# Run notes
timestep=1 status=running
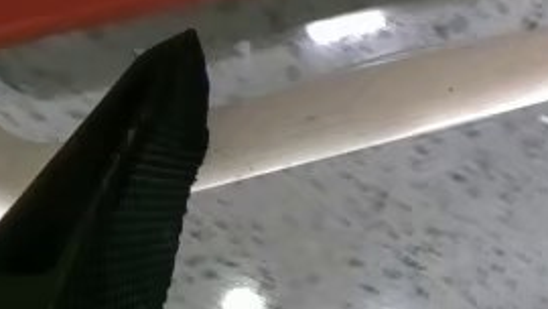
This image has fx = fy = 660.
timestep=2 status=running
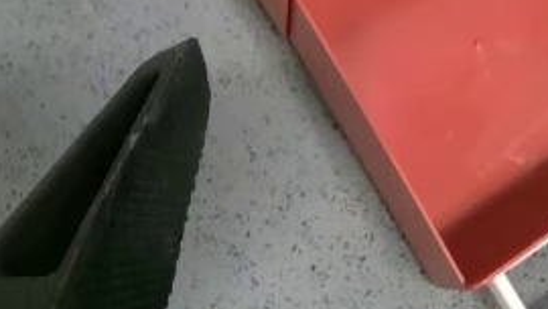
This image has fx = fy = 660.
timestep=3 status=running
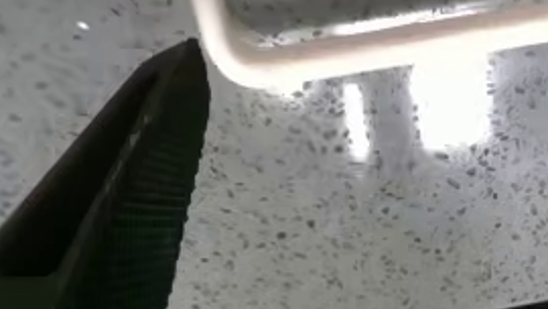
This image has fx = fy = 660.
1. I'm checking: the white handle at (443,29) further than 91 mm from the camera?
Yes.
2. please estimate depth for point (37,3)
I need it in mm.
226 mm.
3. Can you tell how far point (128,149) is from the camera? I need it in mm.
95 mm.
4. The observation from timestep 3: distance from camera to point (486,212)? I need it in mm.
254 mm.
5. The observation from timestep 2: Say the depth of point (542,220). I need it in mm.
352 mm.
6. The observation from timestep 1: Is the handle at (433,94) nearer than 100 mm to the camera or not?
No.
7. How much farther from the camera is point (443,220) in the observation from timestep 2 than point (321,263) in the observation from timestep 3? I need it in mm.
86 mm.
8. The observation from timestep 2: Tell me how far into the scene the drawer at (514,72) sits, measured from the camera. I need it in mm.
372 mm.
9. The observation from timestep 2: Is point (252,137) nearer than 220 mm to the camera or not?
No.
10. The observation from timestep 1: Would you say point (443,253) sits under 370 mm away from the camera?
Yes.
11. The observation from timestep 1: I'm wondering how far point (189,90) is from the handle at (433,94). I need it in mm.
52 mm.
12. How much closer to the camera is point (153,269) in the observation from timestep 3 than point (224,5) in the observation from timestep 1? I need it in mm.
36 mm.
